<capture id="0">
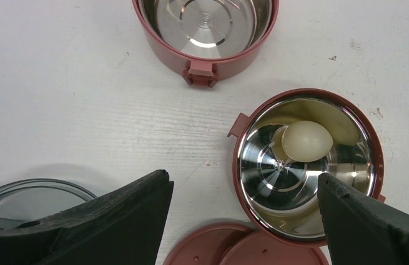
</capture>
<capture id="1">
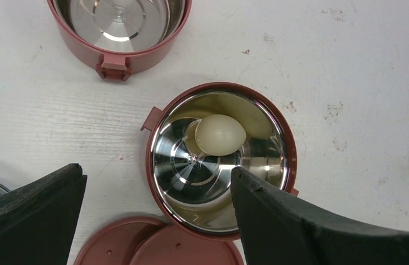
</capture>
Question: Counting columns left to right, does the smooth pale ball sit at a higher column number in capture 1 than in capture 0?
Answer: No.

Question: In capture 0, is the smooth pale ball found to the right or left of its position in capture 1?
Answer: Right.

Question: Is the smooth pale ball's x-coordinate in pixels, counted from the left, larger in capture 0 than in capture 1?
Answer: Yes.

